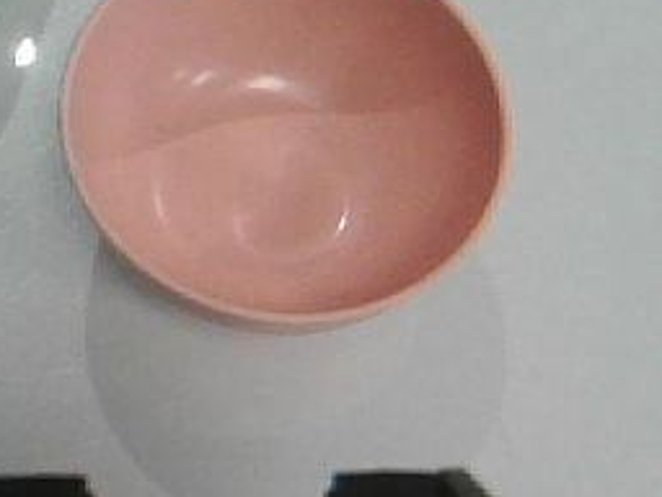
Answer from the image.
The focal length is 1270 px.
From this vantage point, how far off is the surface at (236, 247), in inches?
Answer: 16.0 inches
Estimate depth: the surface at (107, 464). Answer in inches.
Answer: 15.1 inches
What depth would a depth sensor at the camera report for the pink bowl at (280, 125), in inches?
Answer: 16.7 inches
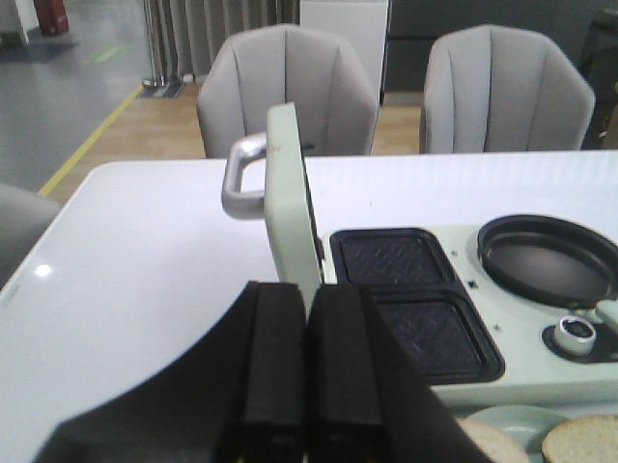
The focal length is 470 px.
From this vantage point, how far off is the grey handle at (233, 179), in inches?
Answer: 15.5 inches
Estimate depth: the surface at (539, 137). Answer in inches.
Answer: 54.3 inches
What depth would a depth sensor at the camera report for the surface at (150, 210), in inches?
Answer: 30.5 inches
